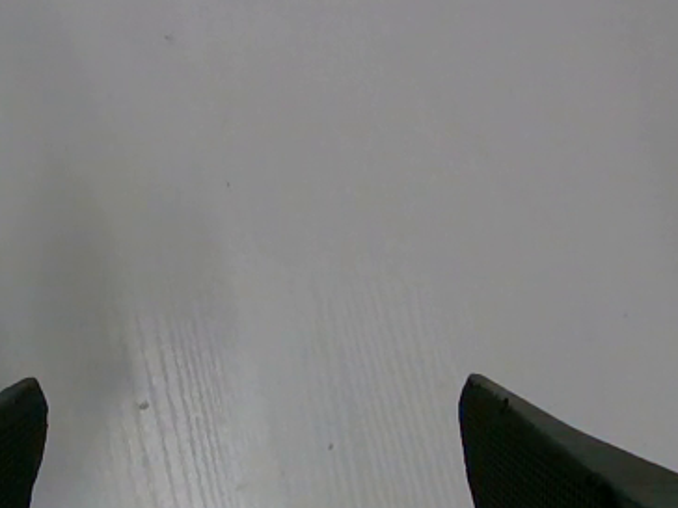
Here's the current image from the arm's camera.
Let me know the depth of the surface at (x=183, y=26). Give it in inches. Answer in a sentence. -> The distance from the camera to the surface at (x=183, y=26) comes out to 9.1 inches.
For this image, determine the depth of the surface at (x=574, y=376). Give it in inches. Answer in a sentence. -> The camera is separated from the surface at (x=574, y=376) by 12.7 inches.
In terms of depth, which comes first from the camera: the surface at (x=563, y=192) or the surface at (x=77, y=118)? Answer in a sentence. -> Out of the surface at (x=563, y=192) and the surface at (x=77, y=118), closest to the camera is the surface at (x=77, y=118).
Range to the surface at (x=90, y=235) (inches)? Answer in a sentence. -> The surface at (x=90, y=235) appears at a camera distance of 8.1 inches.
